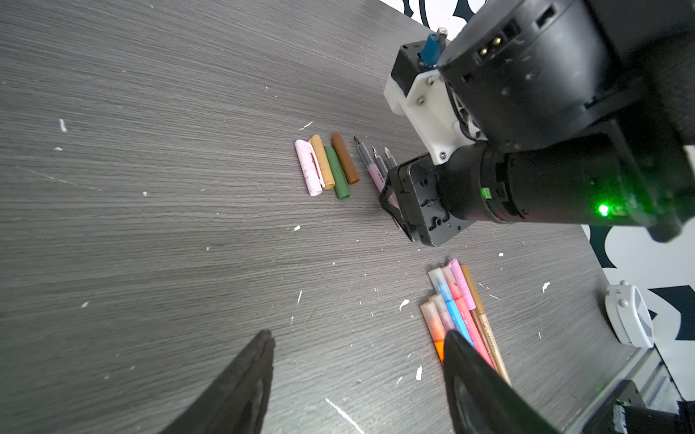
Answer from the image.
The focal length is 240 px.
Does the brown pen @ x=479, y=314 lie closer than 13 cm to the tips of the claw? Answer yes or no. no
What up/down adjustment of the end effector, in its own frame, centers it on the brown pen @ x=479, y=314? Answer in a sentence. The up/down move of the end effector in its own frame that lines it up with the brown pen @ x=479, y=314 is 15.1 cm down.
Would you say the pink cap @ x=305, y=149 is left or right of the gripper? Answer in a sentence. The side of the gripper that the pink cap @ x=305, y=149 is on is the left.
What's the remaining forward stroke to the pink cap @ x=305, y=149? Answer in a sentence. Counting only the direction the gripper points, the pink cap @ x=305, y=149 is ahead of the jaw tips by 19.4 cm.
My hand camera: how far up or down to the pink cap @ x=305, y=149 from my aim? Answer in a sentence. The up/down move of the end effector in its own frame that lines it up with the pink cap @ x=305, y=149 is 2.4 cm up.
